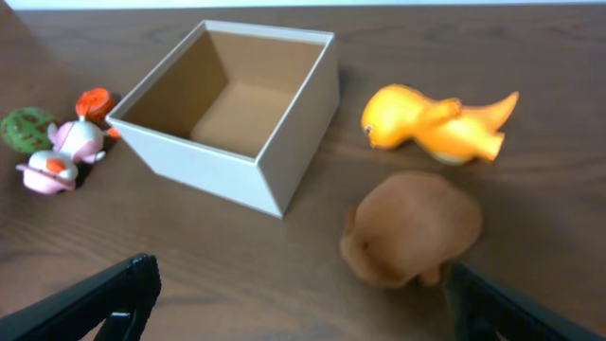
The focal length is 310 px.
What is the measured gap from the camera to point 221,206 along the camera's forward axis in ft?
1.15

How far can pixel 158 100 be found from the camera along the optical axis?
0.36 meters

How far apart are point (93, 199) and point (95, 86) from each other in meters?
0.25

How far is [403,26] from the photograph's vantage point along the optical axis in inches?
19.30

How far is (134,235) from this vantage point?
348 mm

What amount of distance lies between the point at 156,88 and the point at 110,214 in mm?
162

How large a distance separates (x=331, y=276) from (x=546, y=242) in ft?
0.65

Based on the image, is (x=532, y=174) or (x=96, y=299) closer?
(x=96, y=299)

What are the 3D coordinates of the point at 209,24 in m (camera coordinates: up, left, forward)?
(0.185, 0.115, 0.390)

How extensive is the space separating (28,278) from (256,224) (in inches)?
10.25

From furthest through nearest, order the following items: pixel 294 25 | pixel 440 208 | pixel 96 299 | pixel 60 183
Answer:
1. pixel 294 25
2. pixel 60 183
3. pixel 440 208
4. pixel 96 299

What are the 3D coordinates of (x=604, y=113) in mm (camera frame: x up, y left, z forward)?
(63, -343, 344)

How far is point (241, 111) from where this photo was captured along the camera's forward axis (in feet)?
1.42

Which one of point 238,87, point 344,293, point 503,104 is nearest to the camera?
point 344,293

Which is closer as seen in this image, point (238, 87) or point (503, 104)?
point (503, 104)

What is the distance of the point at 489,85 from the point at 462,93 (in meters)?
0.04

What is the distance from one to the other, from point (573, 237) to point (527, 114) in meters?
0.15

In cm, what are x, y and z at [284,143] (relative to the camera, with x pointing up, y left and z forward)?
(2.3, 1.4, 28.1)

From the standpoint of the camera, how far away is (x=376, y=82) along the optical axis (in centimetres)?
42.6

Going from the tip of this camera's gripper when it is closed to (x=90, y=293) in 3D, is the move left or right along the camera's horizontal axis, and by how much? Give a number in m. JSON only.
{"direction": "left", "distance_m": 0.048}

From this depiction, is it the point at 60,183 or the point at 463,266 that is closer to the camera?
the point at 463,266

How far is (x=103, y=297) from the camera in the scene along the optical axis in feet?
0.23

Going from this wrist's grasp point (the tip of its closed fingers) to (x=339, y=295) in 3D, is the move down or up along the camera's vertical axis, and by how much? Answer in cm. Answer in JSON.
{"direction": "down", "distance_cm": 8.0}

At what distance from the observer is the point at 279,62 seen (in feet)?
1.29

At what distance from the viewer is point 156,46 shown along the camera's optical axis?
0.57 meters

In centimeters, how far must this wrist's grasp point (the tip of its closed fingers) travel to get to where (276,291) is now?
21.2

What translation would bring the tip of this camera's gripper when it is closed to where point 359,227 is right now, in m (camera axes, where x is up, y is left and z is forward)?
(-0.012, -0.048, 0.151)
